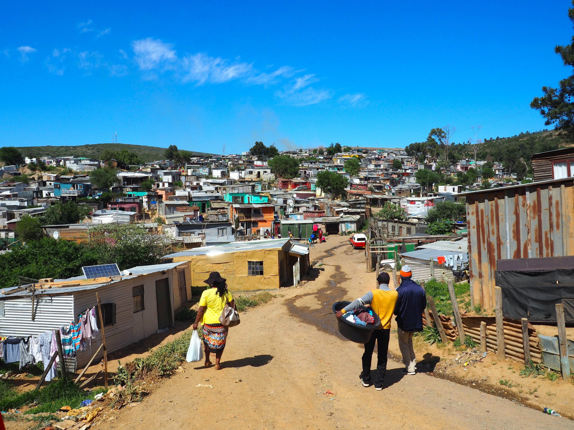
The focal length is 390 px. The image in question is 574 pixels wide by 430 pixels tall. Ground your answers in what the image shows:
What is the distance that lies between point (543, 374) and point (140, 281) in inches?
394

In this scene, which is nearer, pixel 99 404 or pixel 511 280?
pixel 99 404

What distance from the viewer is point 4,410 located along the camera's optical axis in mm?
6707

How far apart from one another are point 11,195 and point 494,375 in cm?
5826

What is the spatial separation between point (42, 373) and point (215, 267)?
34.0 ft

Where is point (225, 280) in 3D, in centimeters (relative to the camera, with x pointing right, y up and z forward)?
(-102, -108, 635)

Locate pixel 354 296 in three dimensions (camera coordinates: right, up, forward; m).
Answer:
(2.89, -3.51, 16.61)

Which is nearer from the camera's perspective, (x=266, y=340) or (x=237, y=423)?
(x=237, y=423)

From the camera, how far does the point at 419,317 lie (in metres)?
5.81

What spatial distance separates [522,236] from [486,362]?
12.2 ft

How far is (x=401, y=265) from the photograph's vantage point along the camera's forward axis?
673 inches

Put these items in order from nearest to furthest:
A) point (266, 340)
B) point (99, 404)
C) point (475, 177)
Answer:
point (99, 404) → point (266, 340) → point (475, 177)

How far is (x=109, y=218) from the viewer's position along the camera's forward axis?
131 ft

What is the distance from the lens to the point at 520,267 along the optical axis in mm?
8453

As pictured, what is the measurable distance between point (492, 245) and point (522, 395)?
4.63m

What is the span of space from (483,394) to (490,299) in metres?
4.51

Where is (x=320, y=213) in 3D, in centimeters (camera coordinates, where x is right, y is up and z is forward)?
(418, 14, 4753)

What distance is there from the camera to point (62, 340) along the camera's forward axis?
8742mm

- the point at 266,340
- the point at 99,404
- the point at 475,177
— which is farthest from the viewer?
the point at 475,177

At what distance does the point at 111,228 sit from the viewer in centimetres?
2417

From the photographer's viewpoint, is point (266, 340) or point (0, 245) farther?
point (0, 245)

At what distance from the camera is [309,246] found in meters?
37.2

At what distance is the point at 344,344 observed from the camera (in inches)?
350
